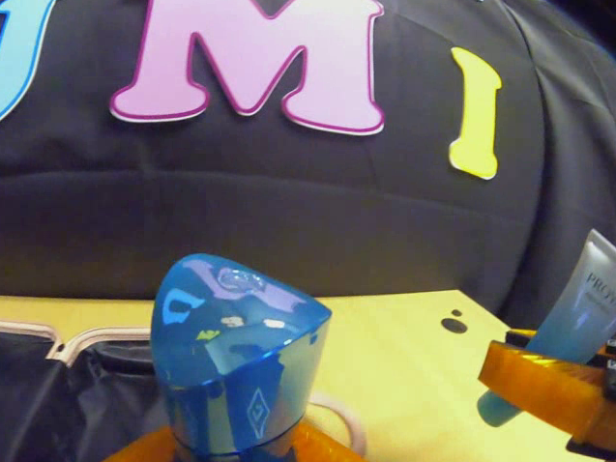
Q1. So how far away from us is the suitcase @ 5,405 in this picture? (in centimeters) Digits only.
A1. 14.2

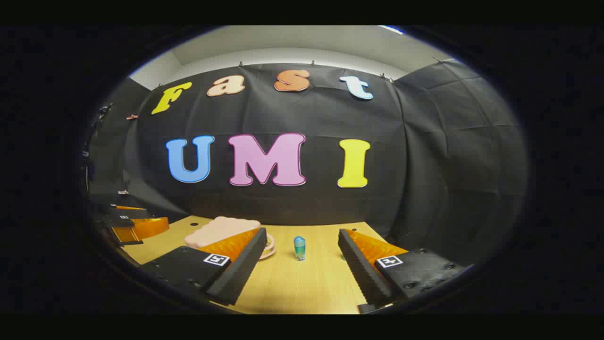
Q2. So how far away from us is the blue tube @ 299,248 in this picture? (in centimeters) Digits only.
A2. 40.6

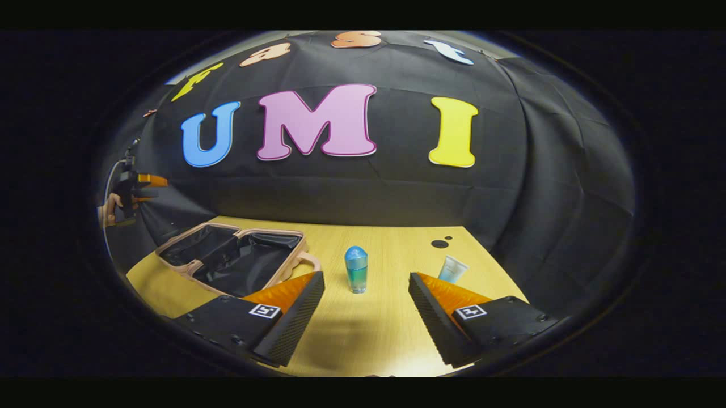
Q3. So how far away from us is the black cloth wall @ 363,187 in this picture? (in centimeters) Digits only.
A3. 51.9

